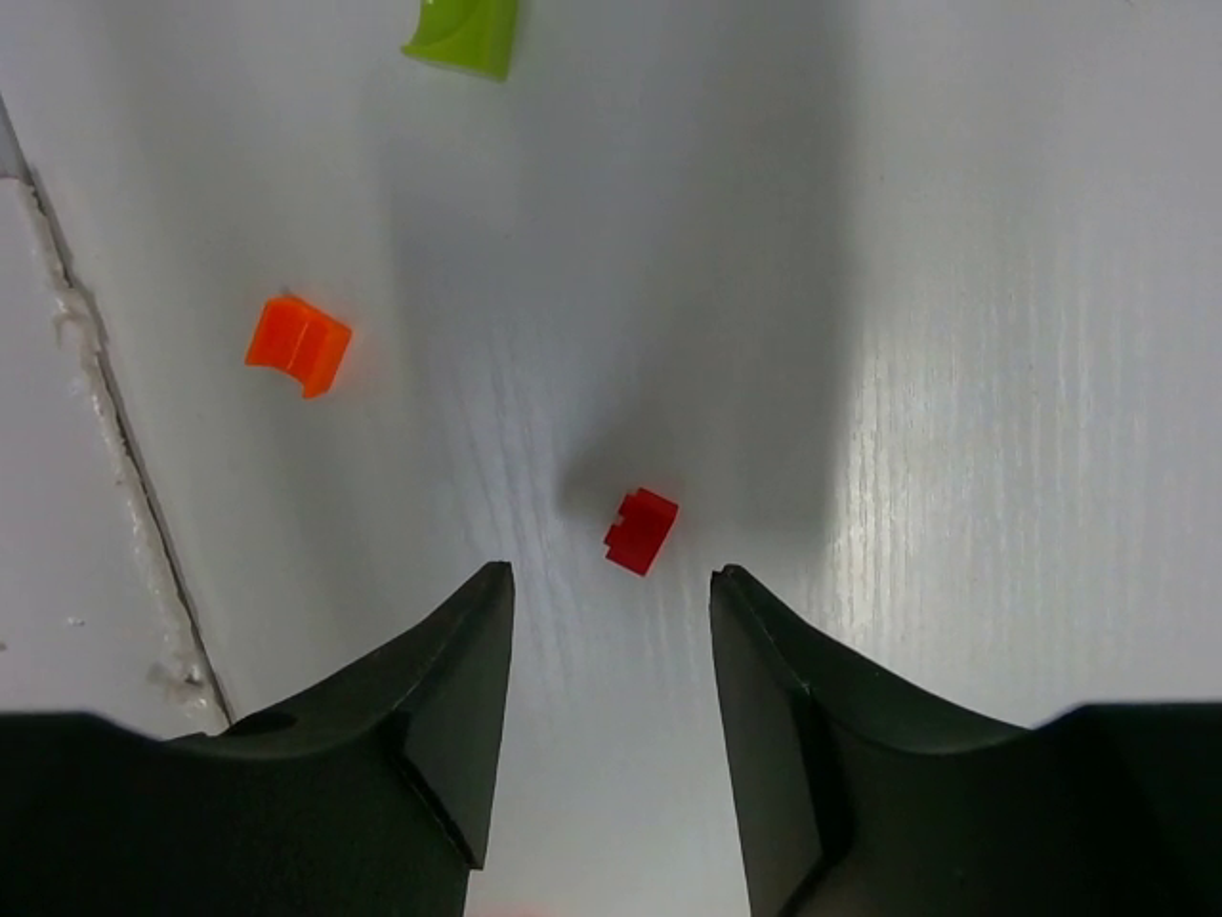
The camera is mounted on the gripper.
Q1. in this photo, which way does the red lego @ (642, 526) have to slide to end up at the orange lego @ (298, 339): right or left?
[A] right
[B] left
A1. B

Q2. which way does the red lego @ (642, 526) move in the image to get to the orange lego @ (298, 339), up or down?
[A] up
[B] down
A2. A

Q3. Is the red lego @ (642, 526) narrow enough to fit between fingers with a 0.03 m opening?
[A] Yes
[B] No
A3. A

